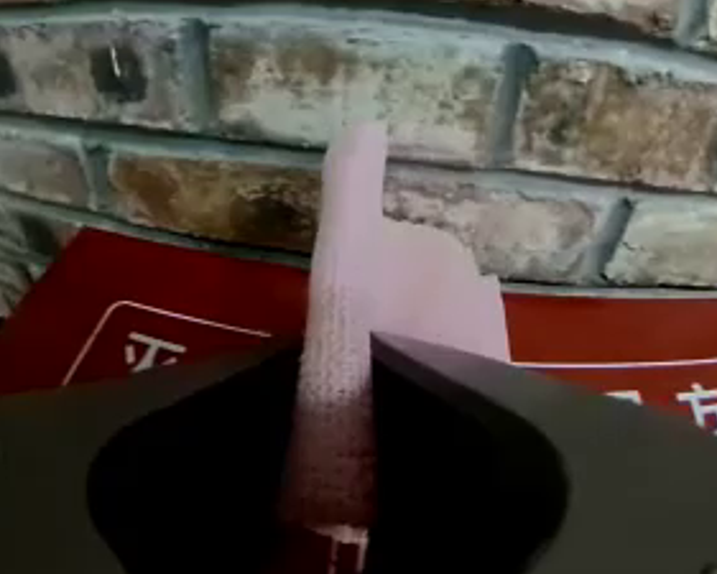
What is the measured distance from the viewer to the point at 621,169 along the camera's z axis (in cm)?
13.4

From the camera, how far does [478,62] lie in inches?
4.34

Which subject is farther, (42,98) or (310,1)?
(42,98)

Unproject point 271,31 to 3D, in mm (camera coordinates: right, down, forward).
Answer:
(-30, -85, 109)

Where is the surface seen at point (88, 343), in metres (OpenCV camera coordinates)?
(-0.096, 0.026, 0.127)

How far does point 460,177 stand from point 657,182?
0.086 meters

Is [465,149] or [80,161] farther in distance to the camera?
[80,161]

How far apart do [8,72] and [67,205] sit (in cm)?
8.1

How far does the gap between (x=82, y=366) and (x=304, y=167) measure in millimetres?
111

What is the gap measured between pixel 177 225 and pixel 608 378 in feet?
0.647

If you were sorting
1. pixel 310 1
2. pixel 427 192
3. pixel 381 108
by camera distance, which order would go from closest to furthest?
pixel 310 1
pixel 381 108
pixel 427 192

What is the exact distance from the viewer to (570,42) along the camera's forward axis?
0.101 m

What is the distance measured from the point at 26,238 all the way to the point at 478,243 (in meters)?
0.288

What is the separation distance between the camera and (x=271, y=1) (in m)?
0.101

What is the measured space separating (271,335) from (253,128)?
79 millimetres

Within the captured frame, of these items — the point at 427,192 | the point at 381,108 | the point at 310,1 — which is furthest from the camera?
the point at 427,192

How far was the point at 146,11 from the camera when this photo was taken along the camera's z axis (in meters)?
0.106

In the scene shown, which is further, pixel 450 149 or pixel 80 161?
pixel 80 161

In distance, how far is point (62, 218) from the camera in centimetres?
19.6

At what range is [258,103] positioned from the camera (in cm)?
13.0

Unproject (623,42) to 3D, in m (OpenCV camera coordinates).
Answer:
(0.094, -0.075, 0.098)

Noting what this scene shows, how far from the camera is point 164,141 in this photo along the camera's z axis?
0.148 m

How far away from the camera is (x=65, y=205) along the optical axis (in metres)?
0.188
